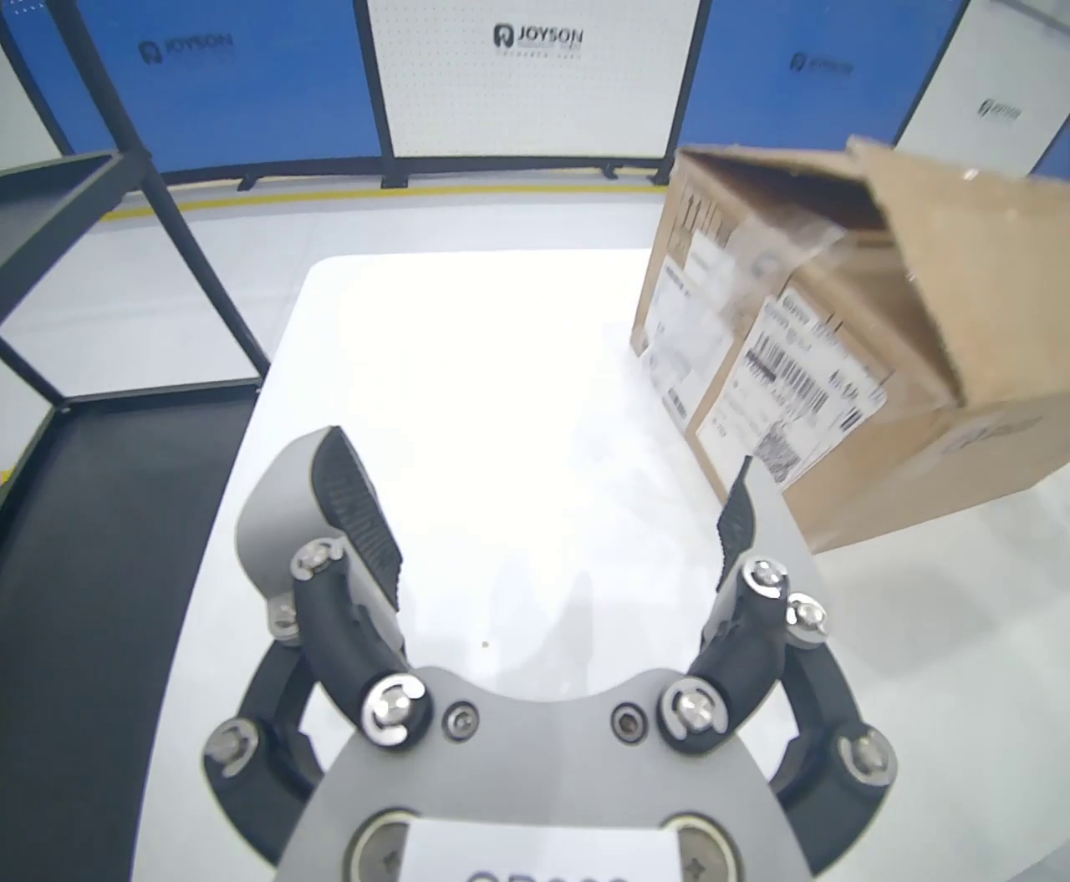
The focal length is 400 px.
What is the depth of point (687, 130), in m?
2.137
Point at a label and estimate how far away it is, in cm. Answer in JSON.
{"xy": [797, 393], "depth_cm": 19.4}
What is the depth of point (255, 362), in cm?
59.8
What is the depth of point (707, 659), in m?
0.071
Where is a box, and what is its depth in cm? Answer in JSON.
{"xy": [859, 320], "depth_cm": 15.5}
